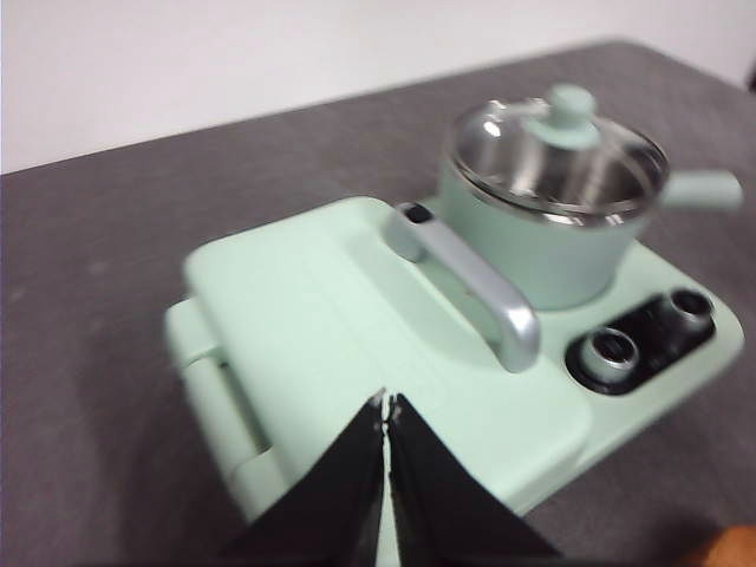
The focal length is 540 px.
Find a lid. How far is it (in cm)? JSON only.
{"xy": [541, 156], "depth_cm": 38.6}
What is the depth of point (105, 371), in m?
0.41
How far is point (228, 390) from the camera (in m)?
0.32
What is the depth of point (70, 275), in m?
0.47
